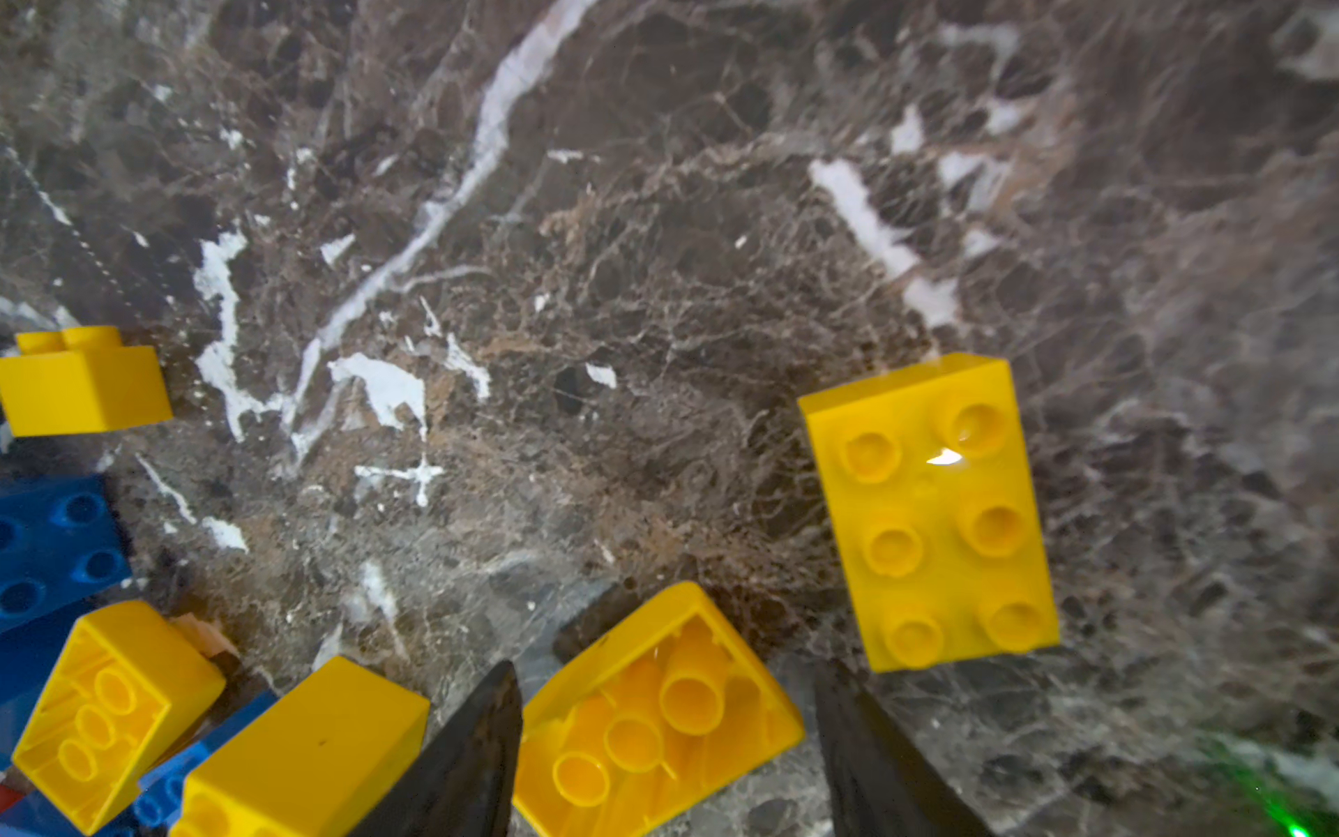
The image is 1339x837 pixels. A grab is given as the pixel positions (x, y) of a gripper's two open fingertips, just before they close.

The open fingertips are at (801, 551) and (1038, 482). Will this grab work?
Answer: Yes

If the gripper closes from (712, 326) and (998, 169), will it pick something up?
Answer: No

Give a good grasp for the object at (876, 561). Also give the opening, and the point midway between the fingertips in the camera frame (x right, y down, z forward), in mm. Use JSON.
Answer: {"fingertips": [[773, 534], [1061, 461]], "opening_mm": 55, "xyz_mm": [50, 15, 95]}

